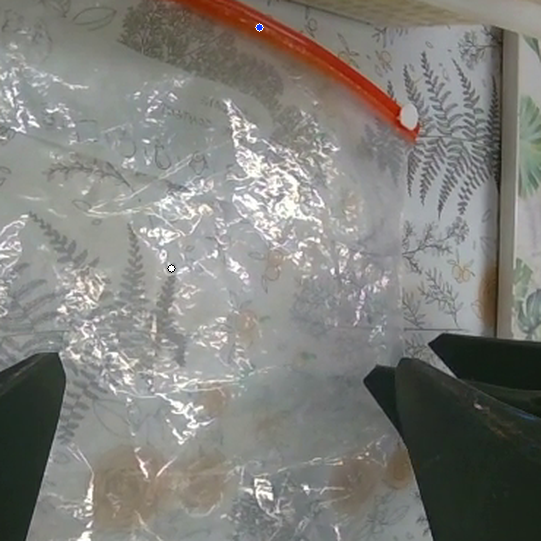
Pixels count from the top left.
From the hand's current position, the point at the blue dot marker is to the right.
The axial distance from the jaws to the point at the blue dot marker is 8 inches.
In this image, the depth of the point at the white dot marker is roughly 11 inches.
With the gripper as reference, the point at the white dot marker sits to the left.
